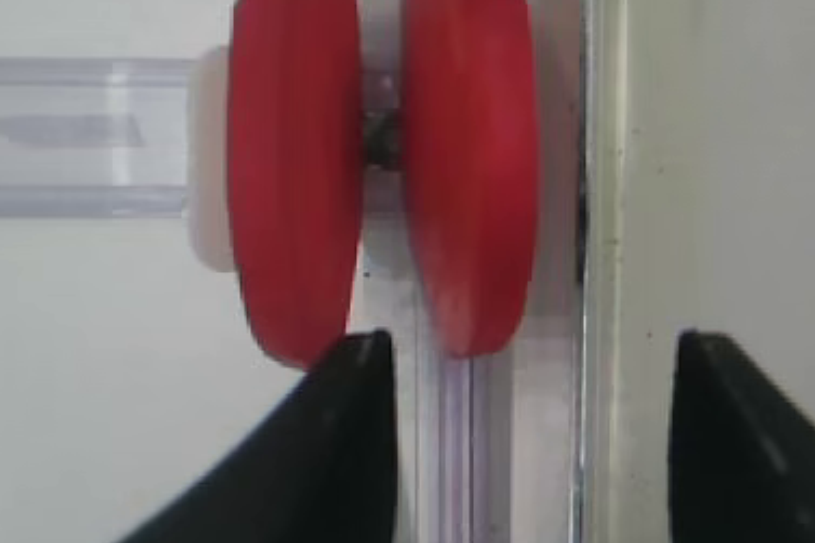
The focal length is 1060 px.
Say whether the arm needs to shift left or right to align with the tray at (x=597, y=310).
right
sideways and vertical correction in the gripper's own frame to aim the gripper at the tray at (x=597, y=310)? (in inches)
0.6 inches right, then 2.1 inches down
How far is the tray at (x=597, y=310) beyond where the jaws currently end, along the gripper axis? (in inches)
4.0 inches
